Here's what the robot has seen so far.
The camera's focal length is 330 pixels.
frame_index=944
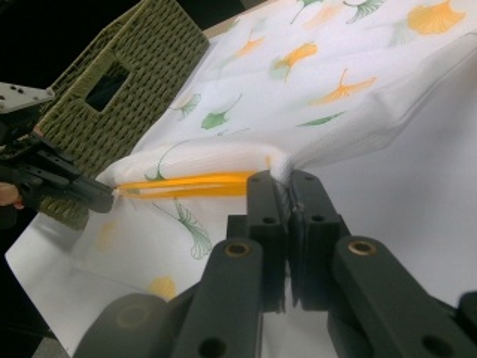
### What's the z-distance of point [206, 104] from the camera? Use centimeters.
Approx. 42.9 cm

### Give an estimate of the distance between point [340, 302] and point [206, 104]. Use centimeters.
Approx. 38.3 cm

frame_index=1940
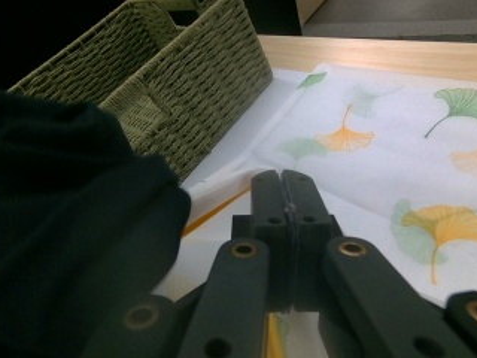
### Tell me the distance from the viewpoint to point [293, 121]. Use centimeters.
Approx. 35.0 cm

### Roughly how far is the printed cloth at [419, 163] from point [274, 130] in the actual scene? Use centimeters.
Approx. 15.0 cm

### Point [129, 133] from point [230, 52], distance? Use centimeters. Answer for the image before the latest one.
Approx. 19.1 cm

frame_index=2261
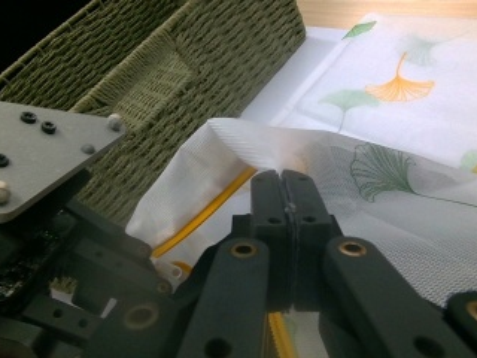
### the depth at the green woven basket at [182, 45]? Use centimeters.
Approx. 29.2 cm

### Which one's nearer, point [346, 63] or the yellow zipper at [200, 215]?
The yellow zipper at [200, 215]

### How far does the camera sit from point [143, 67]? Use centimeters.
Approx. 27.7 cm

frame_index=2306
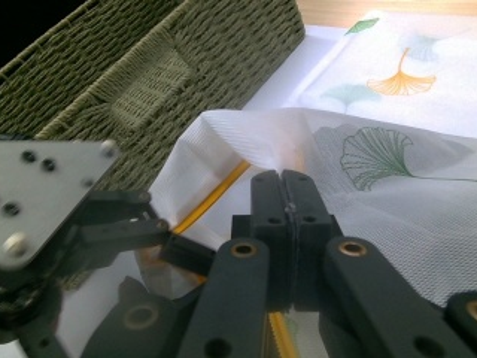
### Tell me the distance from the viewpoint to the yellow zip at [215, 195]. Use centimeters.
Approx. 18.4 cm

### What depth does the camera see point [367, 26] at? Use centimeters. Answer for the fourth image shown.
Approx. 33.6 cm

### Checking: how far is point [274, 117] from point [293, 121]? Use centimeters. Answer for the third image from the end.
Approx. 2.6 cm

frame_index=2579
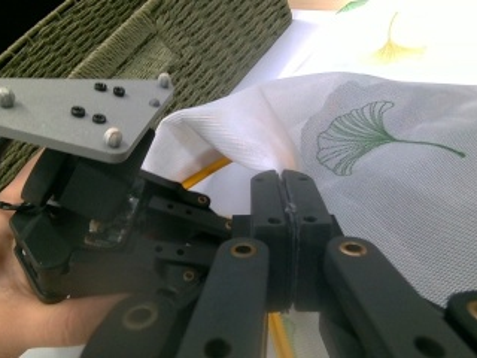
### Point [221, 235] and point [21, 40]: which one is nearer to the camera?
Point [221, 235]

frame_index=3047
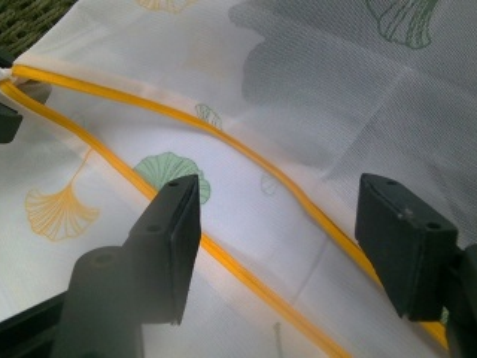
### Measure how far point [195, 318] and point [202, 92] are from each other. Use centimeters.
Approx. 12.4 cm

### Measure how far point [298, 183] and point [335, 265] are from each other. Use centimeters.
Approx. 4.4 cm

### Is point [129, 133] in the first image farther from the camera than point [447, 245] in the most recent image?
Yep

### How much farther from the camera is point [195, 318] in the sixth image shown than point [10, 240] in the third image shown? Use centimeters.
3.7 cm

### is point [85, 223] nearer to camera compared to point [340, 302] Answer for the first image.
Nope

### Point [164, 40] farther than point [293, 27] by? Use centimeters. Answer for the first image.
Approx. 11.6 cm

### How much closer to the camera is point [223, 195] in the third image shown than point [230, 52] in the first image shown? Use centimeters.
30.3 cm

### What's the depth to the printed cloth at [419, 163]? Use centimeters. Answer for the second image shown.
Approx. 25.7 cm

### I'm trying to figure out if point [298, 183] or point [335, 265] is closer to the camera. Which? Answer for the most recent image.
Point [335, 265]

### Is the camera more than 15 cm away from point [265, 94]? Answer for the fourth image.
Yep

